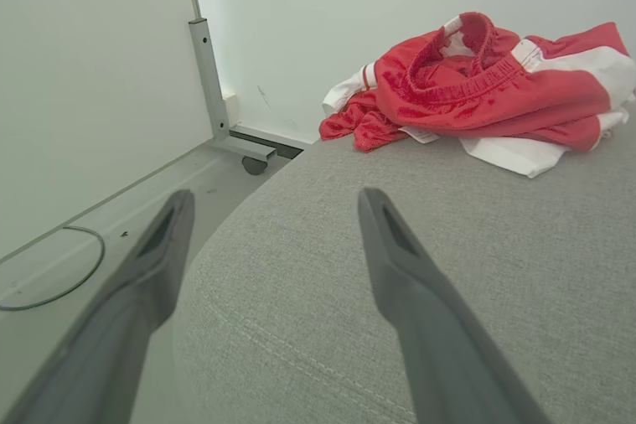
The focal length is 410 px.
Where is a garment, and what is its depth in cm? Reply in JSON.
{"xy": [473, 83], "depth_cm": 35.8}
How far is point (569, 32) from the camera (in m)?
0.608
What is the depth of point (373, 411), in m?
0.228
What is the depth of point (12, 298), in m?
0.846
